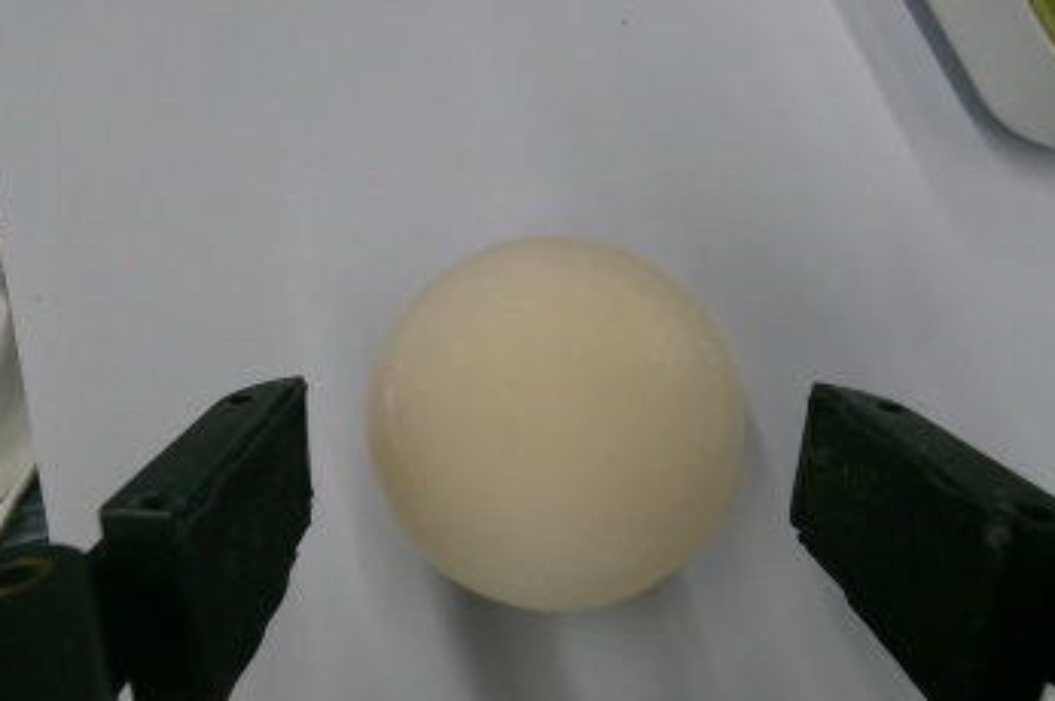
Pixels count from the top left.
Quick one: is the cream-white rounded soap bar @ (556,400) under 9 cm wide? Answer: yes
